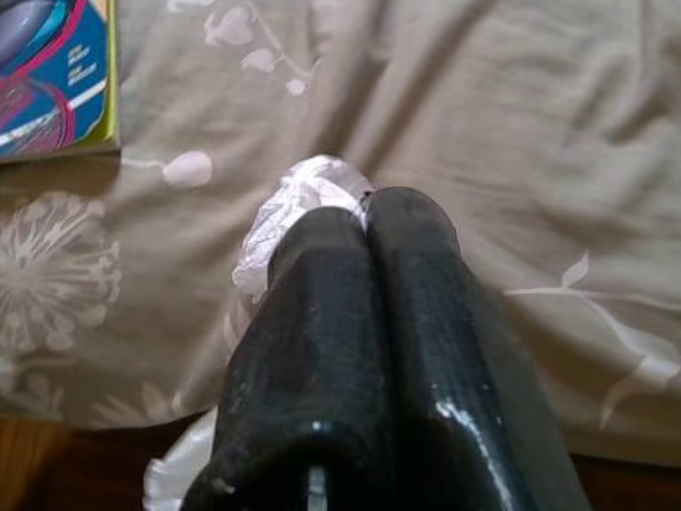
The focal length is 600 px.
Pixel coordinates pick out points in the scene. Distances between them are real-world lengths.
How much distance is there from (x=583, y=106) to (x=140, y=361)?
10.58 inches

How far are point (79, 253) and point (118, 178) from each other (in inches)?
1.67

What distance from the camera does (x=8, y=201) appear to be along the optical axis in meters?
0.285

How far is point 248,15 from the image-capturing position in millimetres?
299

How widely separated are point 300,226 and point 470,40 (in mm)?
261

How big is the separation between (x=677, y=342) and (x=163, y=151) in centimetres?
28.1

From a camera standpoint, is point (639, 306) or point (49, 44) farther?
point (639, 306)

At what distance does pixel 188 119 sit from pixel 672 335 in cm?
27.3

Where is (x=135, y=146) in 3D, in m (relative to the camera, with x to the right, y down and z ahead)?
(-0.101, -0.054, 0.283)

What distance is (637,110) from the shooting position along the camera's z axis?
0.311 meters

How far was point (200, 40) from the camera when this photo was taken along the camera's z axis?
0.967ft

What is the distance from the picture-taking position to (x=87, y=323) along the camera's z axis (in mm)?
301

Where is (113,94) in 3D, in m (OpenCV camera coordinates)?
(-0.108, -0.076, 0.271)

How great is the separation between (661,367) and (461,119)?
16.5 cm

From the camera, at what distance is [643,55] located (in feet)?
1.028

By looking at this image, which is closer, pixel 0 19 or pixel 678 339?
pixel 0 19

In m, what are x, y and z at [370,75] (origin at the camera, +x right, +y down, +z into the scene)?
(0.015, -0.093, 0.300)

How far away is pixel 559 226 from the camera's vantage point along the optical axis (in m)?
0.304

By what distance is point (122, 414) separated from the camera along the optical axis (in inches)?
12.30

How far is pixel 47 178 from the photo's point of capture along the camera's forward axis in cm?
28.3
